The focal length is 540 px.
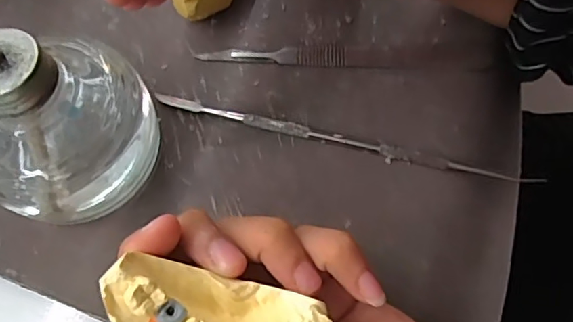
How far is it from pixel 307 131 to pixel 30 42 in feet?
0.382

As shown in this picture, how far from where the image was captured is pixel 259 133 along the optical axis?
0.248 m

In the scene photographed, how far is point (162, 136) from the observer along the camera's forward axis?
0.249m

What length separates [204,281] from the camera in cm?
16.6

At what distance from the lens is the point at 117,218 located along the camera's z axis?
0.234 metres

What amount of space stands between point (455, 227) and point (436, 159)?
30mm

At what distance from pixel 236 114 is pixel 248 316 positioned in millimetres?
107

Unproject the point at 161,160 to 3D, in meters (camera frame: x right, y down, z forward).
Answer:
(-0.057, 0.000, 0.245)

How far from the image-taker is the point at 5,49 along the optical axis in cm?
18.4

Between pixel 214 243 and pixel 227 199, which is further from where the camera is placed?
pixel 227 199

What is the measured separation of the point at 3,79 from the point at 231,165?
0.325 ft

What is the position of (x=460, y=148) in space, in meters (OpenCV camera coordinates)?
(0.079, -0.006, 0.246)

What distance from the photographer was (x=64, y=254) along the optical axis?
0.749 ft

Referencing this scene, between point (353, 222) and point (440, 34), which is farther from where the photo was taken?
point (440, 34)

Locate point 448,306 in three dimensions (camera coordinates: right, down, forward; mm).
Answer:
(66, 59, 221)

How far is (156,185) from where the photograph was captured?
0.790 feet

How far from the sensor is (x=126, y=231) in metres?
0.232

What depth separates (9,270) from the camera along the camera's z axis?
0.223 m

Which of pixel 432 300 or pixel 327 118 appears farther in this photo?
pixel 327 118

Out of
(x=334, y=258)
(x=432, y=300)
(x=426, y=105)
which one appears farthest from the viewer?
(x=426, y=105)

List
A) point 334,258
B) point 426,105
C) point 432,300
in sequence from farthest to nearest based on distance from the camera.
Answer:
point 426,105 → point 432,300 → point 334,258

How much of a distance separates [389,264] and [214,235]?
0.086 m

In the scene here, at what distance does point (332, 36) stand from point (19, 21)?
0.526ft
